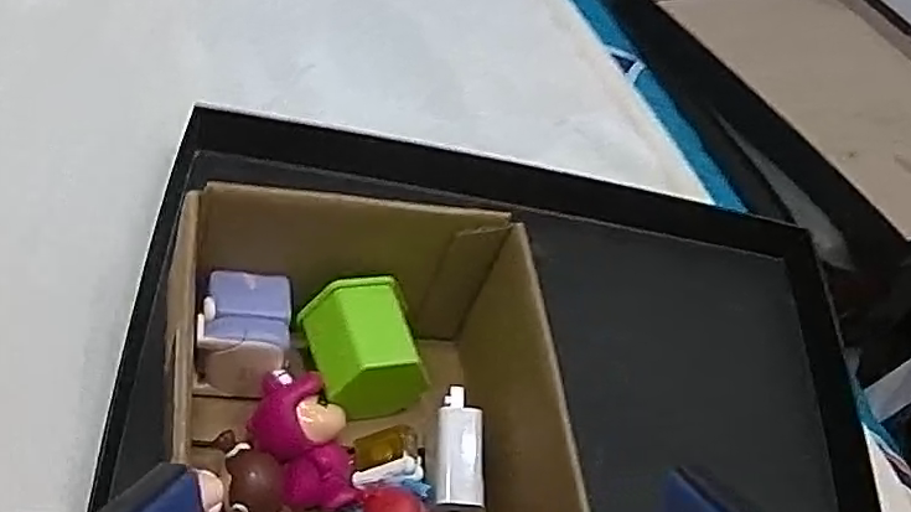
Query: Turning the photo upside down by spinning it 180 degrees, on which side would the brown figurine @ column 255, row 485 appear, left or right?
Result: Right
Query: Starting a slow upward pan at the bottom of the picture, which would a viewer see before the other: the green cube @ column 362, row 345 or the magenta figurine @ column 301, row 438?
Result: The magenta figurine
Query: If the white bottle @ column 461, row 456 slid into the brown figurine @ column 255, row 485, which way would the brown figurine @ column 255, row 485 get knocked from the camera's view, right or left?
Result: Left
Query: Going sideways from the right border of the picture to the white bottle @ column 461, row 456, would the path cross the lilac block @ column 246, row 311's horizontal position?
Result: No
Query: Mirror this picture across its vertical midline: is the black tray @ column 694, row 326 now left or right of centre?
Result: Left
